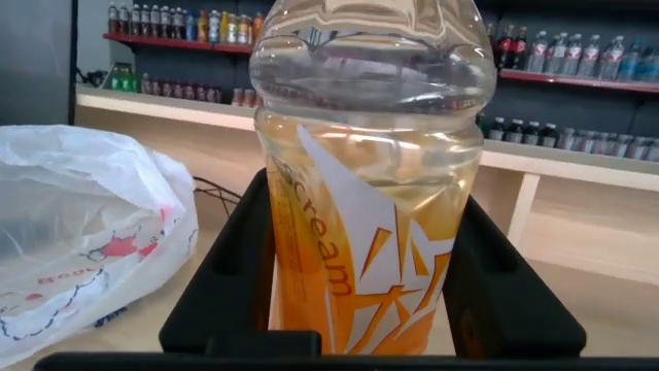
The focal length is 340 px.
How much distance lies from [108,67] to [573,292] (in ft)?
7.82

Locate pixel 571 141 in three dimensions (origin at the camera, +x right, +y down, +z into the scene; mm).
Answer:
(1111, -201, 1516)

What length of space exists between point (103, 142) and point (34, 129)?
0.07m

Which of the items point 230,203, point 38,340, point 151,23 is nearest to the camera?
point 38,340

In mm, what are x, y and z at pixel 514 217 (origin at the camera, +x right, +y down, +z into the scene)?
(229, 39, 410)

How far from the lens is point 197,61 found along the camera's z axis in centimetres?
196.1

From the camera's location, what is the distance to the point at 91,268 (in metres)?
0.39

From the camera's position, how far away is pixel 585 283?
456 millimetres

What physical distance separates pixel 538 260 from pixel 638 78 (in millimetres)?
1421

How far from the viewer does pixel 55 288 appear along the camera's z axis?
35.2 centimetres

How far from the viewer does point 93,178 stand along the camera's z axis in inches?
16.97

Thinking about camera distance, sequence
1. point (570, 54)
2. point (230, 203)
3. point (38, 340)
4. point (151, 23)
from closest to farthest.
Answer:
point (38, 340)
point (230, 203)
point (570, 54)
point (151, 23)

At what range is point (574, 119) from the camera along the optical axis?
158.3 cm

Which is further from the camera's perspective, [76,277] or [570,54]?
[570,54]

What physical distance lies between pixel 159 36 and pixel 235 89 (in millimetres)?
465

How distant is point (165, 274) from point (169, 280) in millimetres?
43

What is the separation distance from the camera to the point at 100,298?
0.29 meters

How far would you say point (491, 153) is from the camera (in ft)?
1.36

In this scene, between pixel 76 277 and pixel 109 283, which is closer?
pixel 109 283

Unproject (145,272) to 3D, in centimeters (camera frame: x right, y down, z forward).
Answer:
(-17.6, 8.4, 32.7)

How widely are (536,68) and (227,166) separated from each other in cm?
149.9

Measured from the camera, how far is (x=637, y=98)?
1486mm
